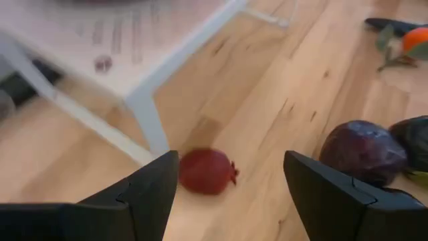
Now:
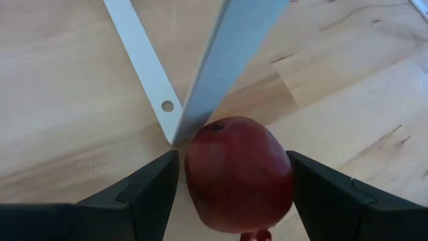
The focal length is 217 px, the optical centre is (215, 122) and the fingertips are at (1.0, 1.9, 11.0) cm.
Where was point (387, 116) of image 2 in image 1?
[277, 98]
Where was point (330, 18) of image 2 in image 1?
[220, 63]
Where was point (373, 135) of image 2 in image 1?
[272, 114]
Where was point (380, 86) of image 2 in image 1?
[265, 84]
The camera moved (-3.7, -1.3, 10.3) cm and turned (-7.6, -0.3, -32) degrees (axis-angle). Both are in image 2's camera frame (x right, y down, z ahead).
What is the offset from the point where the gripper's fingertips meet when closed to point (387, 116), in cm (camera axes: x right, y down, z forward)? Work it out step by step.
In image 1: (277, 98)
Lens distortion: small
Corrected for the turn = (277, 98) rotated by (7.6, 0.3, 32) degrees = (290, 108)
Parallax in x = 290 − 387 = -97 px
Pixels from centre = 290 − 215 = 75 px
Depth = (focal length × move right − pixels from centre × move ahead) / parallax = (217 × (-3.7) − 75 × 10.3) / (-97) = (-802.9 − 772.5) / (-97) = -1575.4 / (-97) = 16.2 cm
Right of the camera ≈ 13.0 cm
Down from the camera ≈ -0.5 cm
Offset = (right, down, depth) − fingertips = (13.0, -0.5, 16.2) − (1.0, 1.9, 11.0) = (12.0, -2.4, 5.2) cm
Is that point where the fingertips would close? no
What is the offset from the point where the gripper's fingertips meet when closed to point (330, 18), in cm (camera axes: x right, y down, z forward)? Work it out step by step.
In image 1: (220, 63)
Lens distortion: small
Corrected for the turn = (220, 63) rotated by (7.6, 0.3, 32) degrees = (261, 45)
Parallax in x = 261 − 330 = -69 px
Pixels from centre = 261 − 215 = 46 px
Depth = (focal length × move right − pixels from centre × move ahead) / parallax = (217 × (-3.7) − 46 × 10.3) / (-69) = (-802.9 − 473.8) / (-69) = -1276.7 / (-69) = 18.5 cm
Right of the camera ≈ 9.9 cm
Down from the camera ≈ -9.0 cm
Offset = (right, down, depth) − fingertips = (9.9, -9.0, 18.5) − (1.0, 1.9, 11.0) = (8.9, -10.9, 7.5) cm
Is that point where the fingertips would close? no
